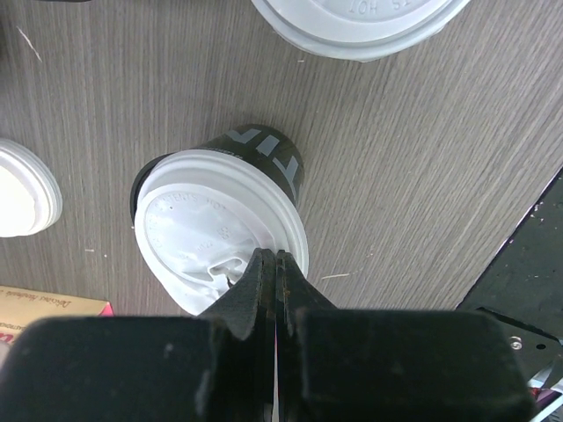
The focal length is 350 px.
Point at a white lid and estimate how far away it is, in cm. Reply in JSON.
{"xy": [30, 192], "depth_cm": 29.2}
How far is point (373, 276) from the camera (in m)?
0.283
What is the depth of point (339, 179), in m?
0.249
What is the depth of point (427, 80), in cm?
20.5
